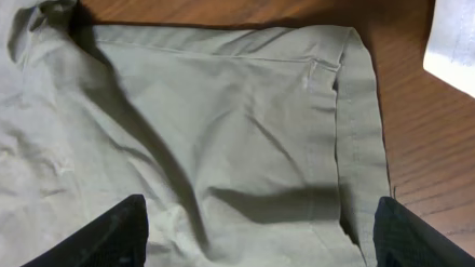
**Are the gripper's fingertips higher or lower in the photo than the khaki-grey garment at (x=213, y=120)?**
Lower

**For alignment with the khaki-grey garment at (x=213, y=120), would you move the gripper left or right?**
Left

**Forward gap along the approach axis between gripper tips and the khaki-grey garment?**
0.160 m

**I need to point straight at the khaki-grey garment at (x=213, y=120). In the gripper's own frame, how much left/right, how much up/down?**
Left 0.037 m, then down 0.055 m

